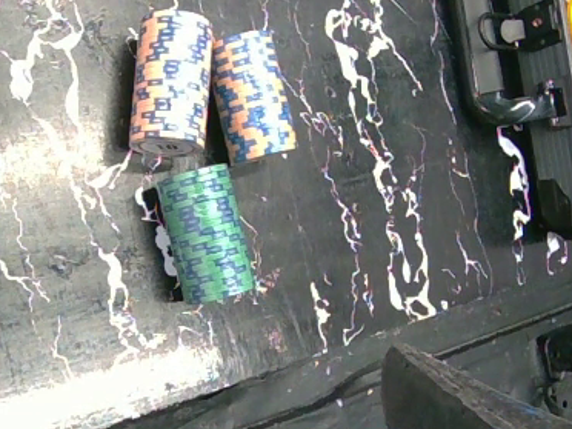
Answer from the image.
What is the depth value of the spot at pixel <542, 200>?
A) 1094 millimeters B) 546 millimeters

B

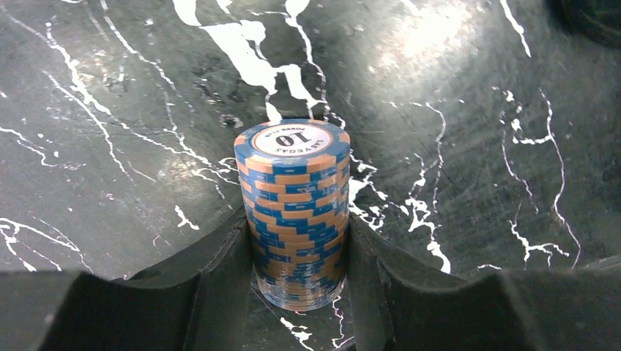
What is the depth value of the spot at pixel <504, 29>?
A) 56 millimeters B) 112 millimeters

B

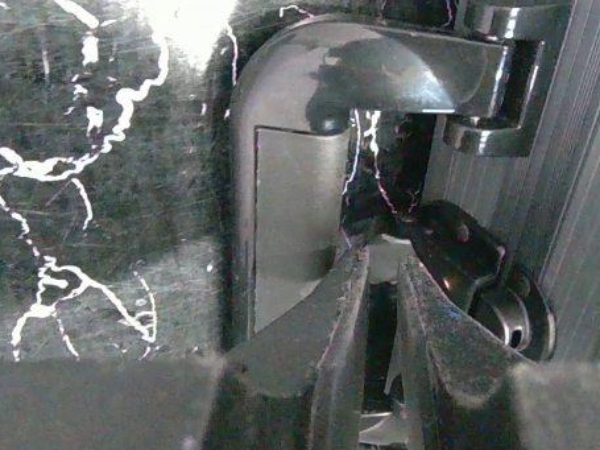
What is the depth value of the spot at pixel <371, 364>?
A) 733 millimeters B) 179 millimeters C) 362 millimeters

B

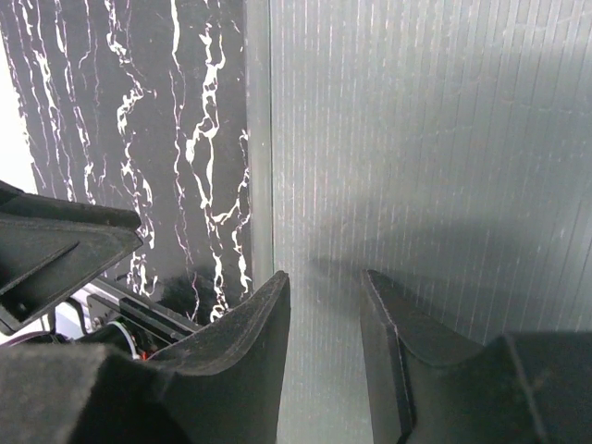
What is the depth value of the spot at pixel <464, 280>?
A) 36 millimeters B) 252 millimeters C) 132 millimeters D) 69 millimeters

C

